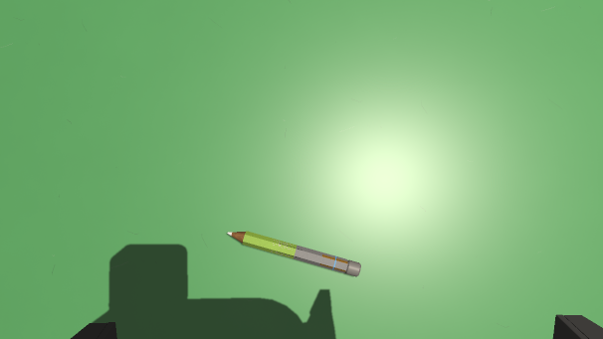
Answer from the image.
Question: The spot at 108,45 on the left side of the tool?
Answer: Yes.

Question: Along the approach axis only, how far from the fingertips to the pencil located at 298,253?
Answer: 16.1 cm from the fingertips.

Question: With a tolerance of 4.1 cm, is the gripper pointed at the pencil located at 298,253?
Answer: No.

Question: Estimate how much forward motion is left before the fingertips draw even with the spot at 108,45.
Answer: About 21.9 cm along the axis.

